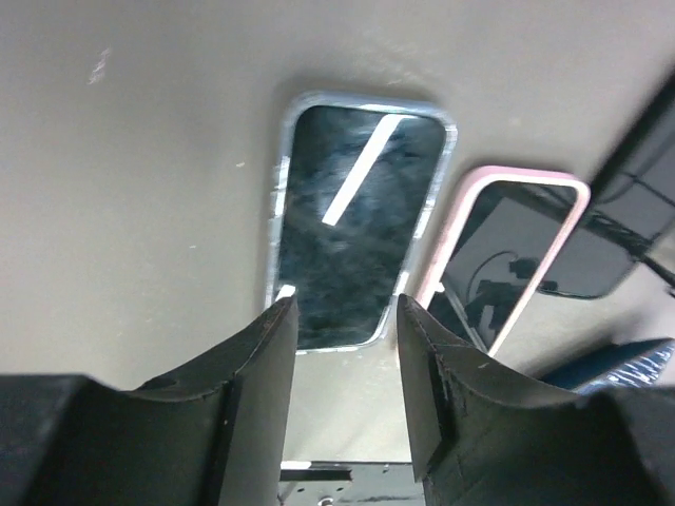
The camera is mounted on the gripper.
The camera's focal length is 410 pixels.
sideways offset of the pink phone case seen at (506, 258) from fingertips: Right 4 inches.
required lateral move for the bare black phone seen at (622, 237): Right.
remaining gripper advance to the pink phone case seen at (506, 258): 3 inches.
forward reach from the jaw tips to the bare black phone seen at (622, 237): 4 inches.
